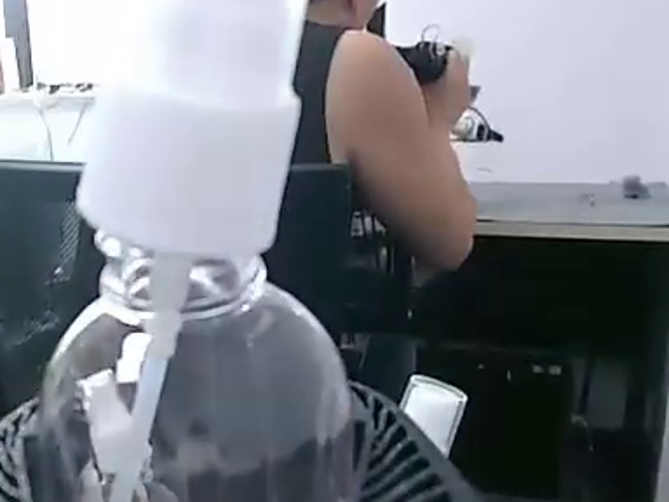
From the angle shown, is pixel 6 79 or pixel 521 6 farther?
pixel 6 79

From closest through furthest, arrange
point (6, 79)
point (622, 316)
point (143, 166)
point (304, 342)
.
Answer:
1. point (143, 166)
2. point (304, 342)
3. point (622, 316)
4. point (6, 79)

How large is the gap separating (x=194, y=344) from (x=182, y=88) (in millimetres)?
34

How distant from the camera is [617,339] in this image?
1.70m

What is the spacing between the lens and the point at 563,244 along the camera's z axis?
1.67 m

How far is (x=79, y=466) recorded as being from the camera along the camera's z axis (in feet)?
0.34

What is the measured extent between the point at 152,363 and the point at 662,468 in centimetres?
187.9

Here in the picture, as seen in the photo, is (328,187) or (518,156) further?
(518,156)

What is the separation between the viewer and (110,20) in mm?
2199

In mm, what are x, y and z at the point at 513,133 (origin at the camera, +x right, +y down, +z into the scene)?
(419, -278, 1945)

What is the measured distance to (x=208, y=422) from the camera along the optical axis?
10.4 centimetres

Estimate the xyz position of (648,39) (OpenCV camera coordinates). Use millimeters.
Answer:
(672, -456, 1813)

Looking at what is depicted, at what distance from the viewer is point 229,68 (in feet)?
0.30

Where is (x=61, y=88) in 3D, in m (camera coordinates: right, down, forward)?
(-0.780, -0.469, 2.209)

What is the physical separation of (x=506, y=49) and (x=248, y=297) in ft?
6.24

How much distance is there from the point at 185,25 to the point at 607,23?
6.257 ft

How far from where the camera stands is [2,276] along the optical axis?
93.1 centimetres

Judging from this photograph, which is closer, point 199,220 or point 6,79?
point 199,220

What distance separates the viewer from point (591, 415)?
1737 millimetres

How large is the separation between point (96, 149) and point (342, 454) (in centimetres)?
5.5

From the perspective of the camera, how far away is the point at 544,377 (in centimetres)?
160.9

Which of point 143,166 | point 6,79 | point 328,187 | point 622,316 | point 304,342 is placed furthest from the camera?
point 6,79
